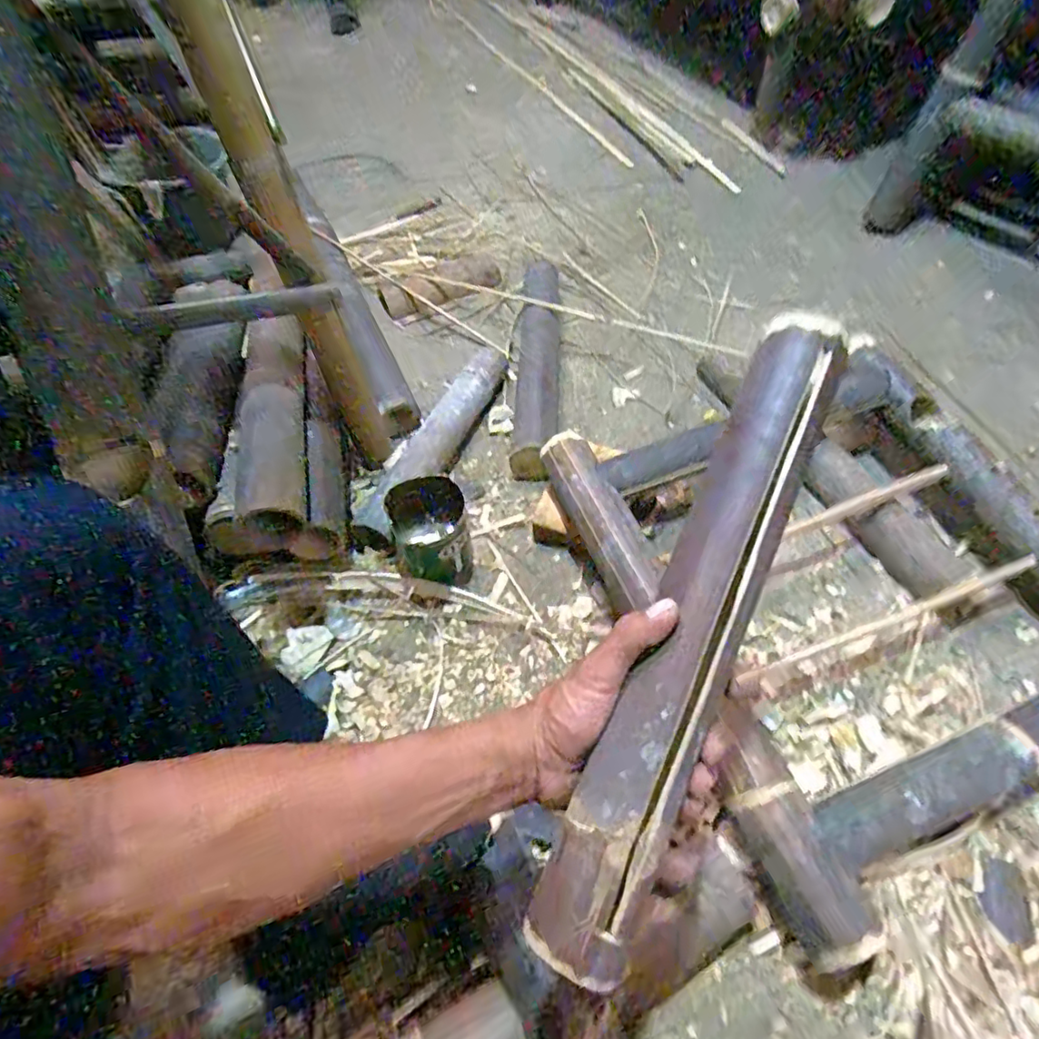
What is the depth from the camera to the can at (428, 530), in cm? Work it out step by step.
Edges: (436, 475), (437, 583)
Actual size across the view ~ 14.1 cm
Size in pixels = sqrt((437 - 436)**2 + (583 - 475)**2) = 108 px
Focal length ~ 610 px
Distance from the camera = focal length * actual size / size in pixels = 610 * 14.1 / 108 = 79.6 cm
